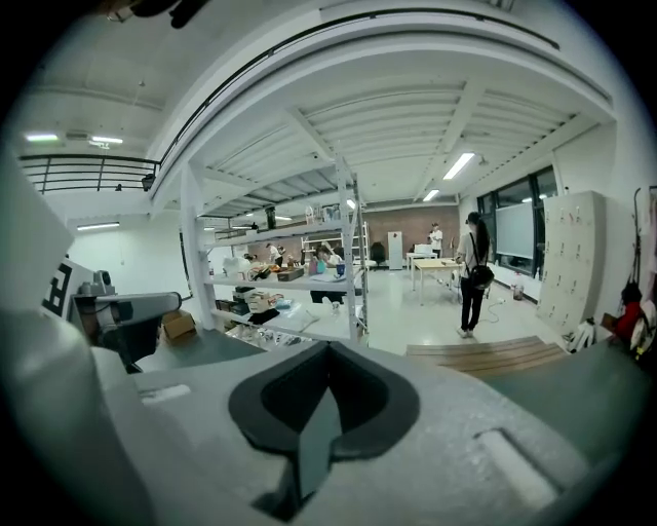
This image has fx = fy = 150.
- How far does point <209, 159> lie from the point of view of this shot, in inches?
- Roughly 72.3 in from the viewpoint.
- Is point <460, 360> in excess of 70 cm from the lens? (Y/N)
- Y
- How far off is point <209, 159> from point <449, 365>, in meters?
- Straight line: 4.087 m.
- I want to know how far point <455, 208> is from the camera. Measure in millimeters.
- 4313 mm from the camera.
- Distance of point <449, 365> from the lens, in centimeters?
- I'd say 108.7 cm.
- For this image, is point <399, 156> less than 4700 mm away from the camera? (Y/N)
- Y
